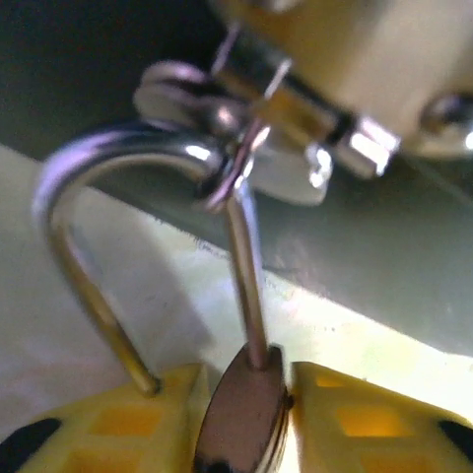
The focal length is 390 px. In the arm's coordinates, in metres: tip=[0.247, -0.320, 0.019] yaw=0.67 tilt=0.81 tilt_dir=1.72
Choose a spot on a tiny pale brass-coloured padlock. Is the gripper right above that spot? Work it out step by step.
Tiny pale brass-coloured padlock: at (244, 414)
Spot straight below the gripper: (246, 357)
Gap right in the picture ~ -0.008 m
Gap up in the picture ~ -0.009 m
Picture right, in the arm's axes = (cos(yaw), sin(yaw)) = (cos(0.67), sin(0.67)) = (0.784, 0.621)
Picture up, in the arm's axes = (-sin(yaw), cos(yaw)) = (-0.621, 0.784)
Move = gap right * picture right + gap up * picture up = -0.008 * (0.784, 0.621) + (-0.009) * (-0.621, 0.784) = (-0.001, -0.012) m
New position = tip + move = (0.247, -0.320) + (-0.001, -0.012) = (0.246, -0.332) m
Distance to move = sqrt((-0.001)**2 + (-0.012)**2) = 0.012 m
Lined up (within 0.02 m)? 0.012 < 0.02, so yes
